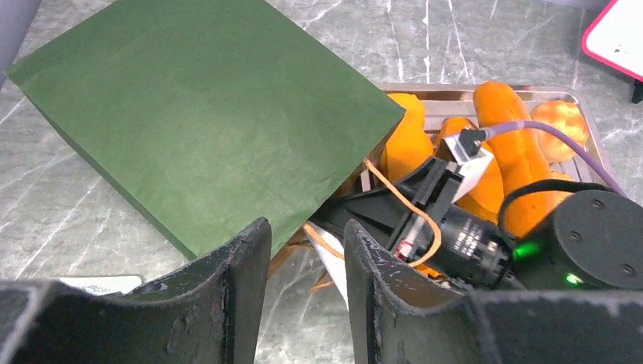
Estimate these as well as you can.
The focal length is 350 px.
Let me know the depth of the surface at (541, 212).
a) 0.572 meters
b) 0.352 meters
b
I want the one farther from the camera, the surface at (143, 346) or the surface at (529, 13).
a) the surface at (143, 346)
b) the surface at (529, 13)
b
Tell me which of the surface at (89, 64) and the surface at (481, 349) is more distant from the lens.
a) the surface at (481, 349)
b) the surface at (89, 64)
b
